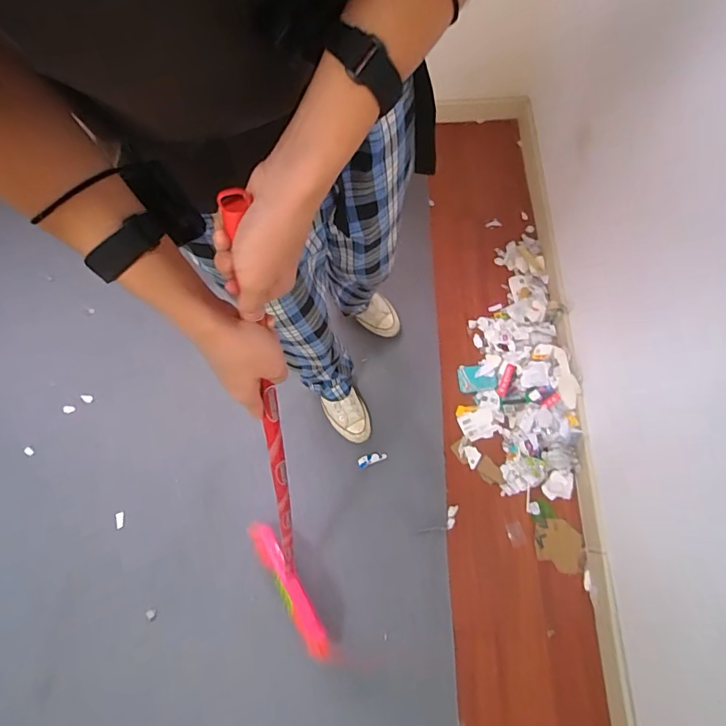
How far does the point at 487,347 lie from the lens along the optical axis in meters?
1.34

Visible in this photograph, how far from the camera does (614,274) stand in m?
1.05

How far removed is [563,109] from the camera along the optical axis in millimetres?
1224

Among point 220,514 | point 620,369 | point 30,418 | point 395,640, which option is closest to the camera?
point 620,369

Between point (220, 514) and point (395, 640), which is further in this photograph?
point (220, 514)

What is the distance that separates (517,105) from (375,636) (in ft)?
5.65

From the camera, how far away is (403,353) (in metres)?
1.36

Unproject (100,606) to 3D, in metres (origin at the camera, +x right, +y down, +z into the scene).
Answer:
(-0.686, 0.637, 1.160)

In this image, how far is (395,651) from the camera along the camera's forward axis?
3.715 feet

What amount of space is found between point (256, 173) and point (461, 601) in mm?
1180

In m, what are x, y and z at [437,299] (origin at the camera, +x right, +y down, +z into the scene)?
(0.241, -0.205, 1.445)

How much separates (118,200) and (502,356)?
1.16 meters

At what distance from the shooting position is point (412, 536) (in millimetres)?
1214

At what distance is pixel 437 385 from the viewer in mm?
1332

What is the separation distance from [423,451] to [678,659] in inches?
26.77

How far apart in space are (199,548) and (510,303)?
117.2 cm

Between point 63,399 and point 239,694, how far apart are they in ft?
3.33

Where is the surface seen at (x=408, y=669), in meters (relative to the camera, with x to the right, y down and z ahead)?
(0.115, 0.771, 1.117)

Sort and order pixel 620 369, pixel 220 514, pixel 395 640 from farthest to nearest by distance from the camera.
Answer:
pixel 220 514
pixel 395 640
pixel 620 369

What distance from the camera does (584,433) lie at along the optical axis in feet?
3.89

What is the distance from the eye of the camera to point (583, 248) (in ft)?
3.87

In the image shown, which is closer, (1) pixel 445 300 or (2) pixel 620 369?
(2) pixel 620 369
